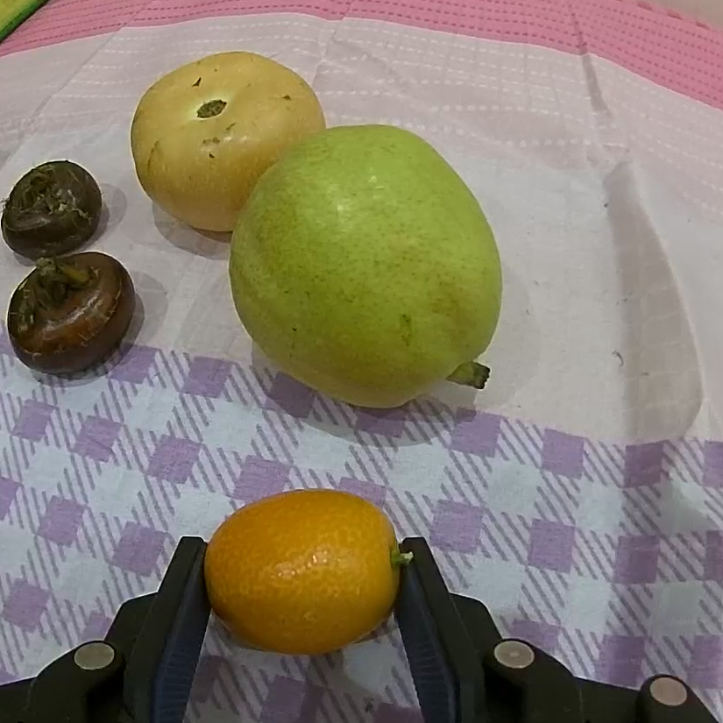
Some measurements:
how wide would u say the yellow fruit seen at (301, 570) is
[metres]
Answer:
0.039 meters
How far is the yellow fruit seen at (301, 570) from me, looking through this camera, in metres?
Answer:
0.099 meters
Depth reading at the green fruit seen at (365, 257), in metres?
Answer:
0.098 meters
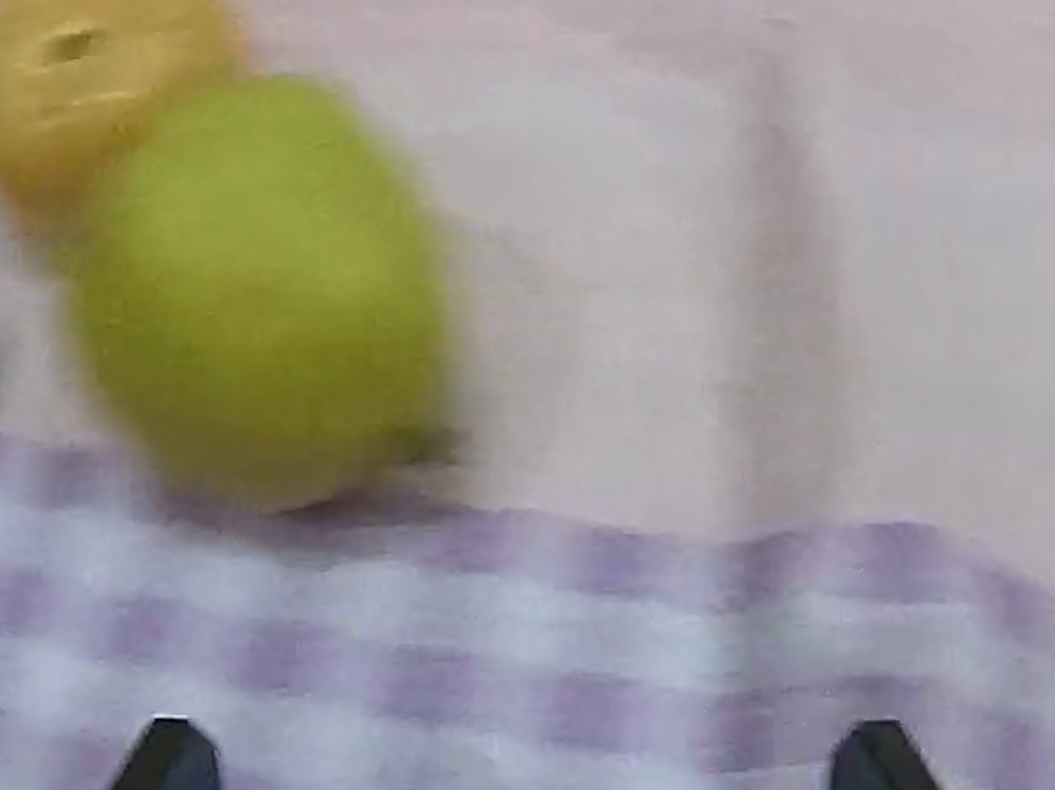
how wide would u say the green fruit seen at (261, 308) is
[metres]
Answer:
0.058 meters
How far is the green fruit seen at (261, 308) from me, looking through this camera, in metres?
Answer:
0.145 meters
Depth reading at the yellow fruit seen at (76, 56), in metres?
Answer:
0.197 meters
